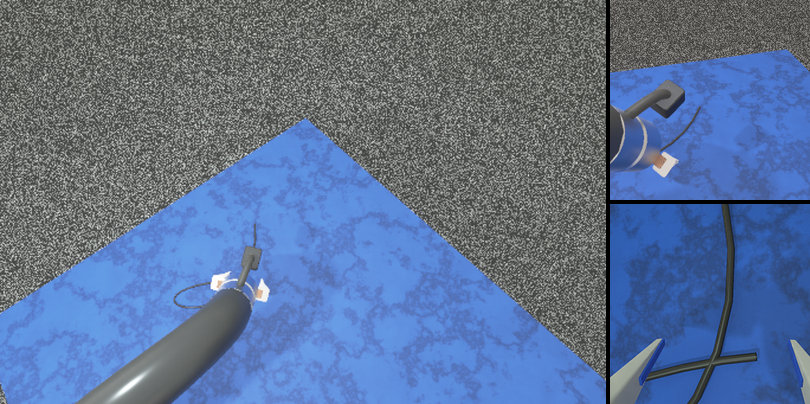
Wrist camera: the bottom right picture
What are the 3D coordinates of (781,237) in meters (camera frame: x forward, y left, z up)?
(0.155, -0.044, 0.041)

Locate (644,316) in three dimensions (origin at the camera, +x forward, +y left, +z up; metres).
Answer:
(0.175, 0.043, -0.008)

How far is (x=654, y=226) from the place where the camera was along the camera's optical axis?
18.8cm

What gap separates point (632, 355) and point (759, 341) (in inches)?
3.26

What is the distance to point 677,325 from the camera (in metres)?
0.17

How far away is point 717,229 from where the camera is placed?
0.17 metres

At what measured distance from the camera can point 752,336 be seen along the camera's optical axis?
148 mm

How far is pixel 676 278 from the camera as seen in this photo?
0.17 meters

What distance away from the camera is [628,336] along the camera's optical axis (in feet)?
0.57

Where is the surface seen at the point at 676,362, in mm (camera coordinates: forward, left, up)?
(161, 20, -36)

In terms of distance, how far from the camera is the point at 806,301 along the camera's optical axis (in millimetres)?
143

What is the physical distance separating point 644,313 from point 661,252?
0.04 metres

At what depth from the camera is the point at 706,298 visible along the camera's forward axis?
0.536ft

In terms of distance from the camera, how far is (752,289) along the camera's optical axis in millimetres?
155
